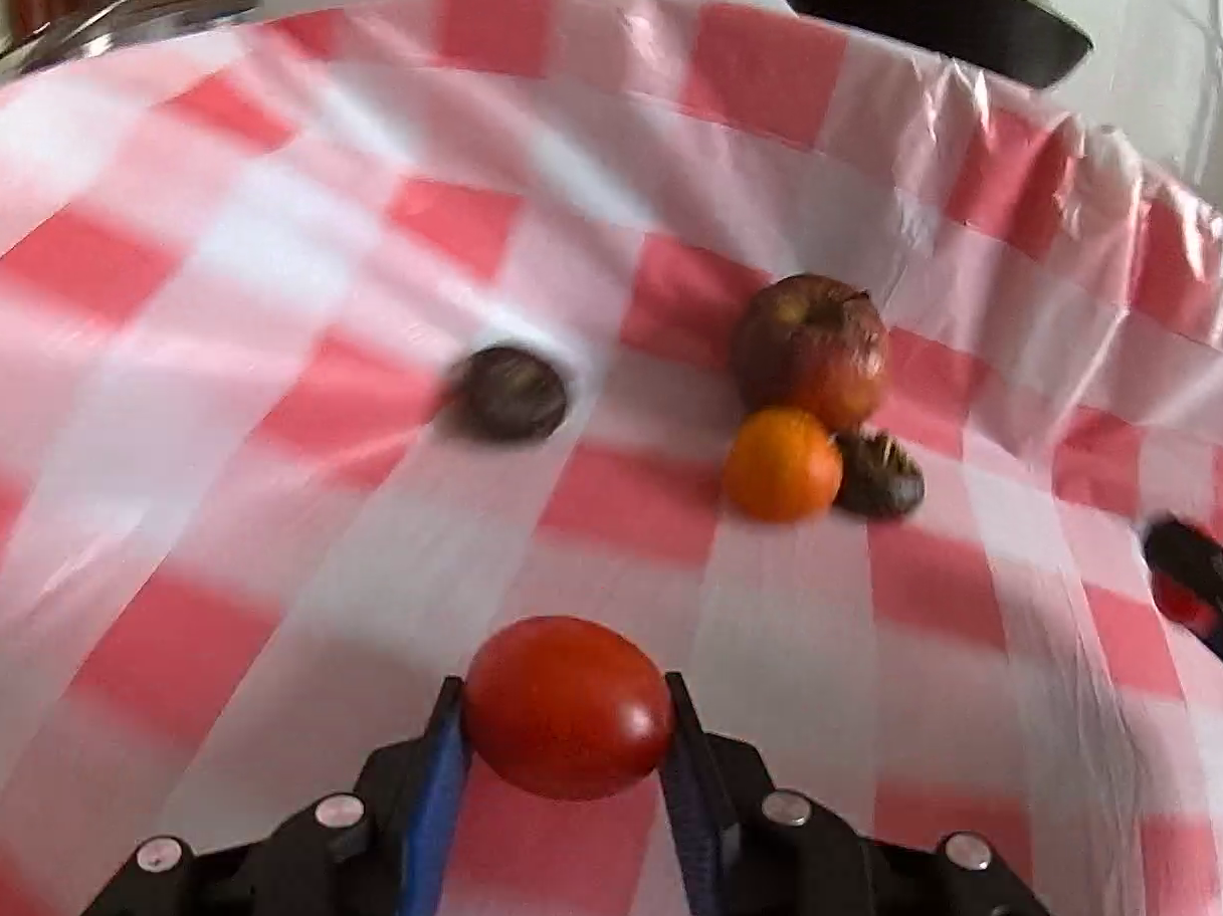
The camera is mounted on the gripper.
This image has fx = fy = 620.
If I tell someone standing where the camera is to look left of the orange fruit at (783,468) to find the small dark round fruit at (510,391), is that correct advice?
Yes
If someone meant to list the small dark round fruit at (510,391) and the orange fruit at (783,468) from left to right but mistakenly went right to left, which would they name first, the small dark round fruit at (510,391) or the orange fruit at (783,468)?
The orange fruit
If the picture were flipped upside down, would the red tomato at (566,708) be below the orange fruit at (783,468)?
No
